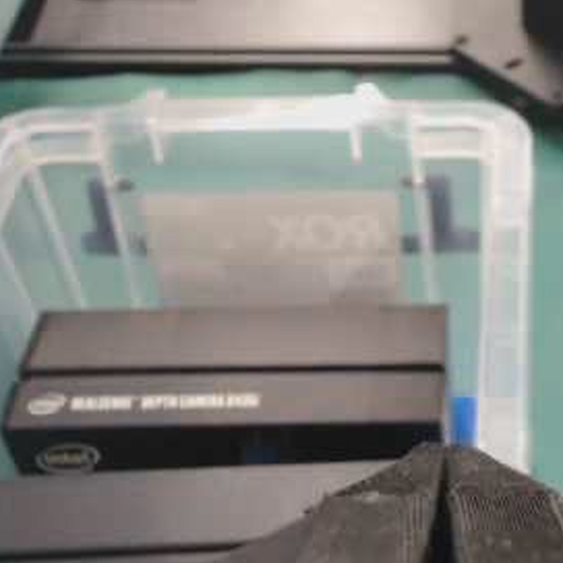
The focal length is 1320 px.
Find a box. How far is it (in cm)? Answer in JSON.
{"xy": [253, 419], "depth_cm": 41.3}
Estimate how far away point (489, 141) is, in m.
0.436
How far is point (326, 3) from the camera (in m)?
0.800
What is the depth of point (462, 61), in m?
0.728
